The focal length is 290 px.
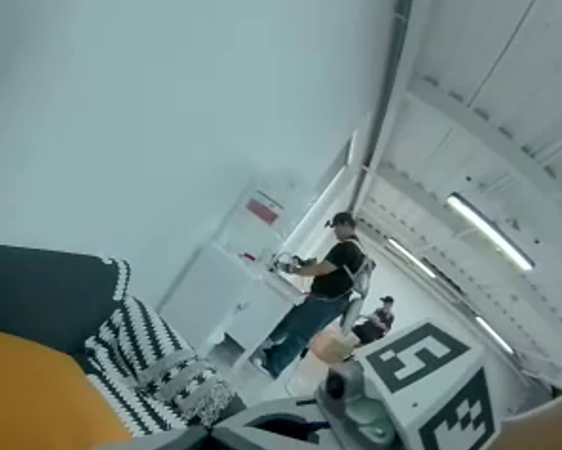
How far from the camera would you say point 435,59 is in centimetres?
213.9

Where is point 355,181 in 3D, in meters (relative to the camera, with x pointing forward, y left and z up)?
(4.740, -1.190, 0.702)

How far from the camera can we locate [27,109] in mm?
396

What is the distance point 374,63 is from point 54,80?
2117 millimetres

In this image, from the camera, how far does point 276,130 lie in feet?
4.49

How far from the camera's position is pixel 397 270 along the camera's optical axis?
535.9cm

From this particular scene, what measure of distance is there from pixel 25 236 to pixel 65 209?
0.12 m

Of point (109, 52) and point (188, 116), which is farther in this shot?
point (188, 116)

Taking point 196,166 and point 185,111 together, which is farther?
point 196,166

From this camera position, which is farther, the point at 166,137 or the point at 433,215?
the point at 433,215

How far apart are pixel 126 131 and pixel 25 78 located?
285 mm

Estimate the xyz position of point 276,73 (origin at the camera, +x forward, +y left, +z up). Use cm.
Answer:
(109.8, 0.0, 58.5)

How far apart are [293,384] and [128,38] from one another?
10.757ft

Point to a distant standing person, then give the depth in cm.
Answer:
(321, 293), 259.5 cm

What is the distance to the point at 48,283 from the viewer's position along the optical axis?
1.761 ft

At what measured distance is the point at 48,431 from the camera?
0.881ft

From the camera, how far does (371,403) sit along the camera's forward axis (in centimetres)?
14.9

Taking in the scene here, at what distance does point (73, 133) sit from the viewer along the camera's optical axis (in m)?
0.51
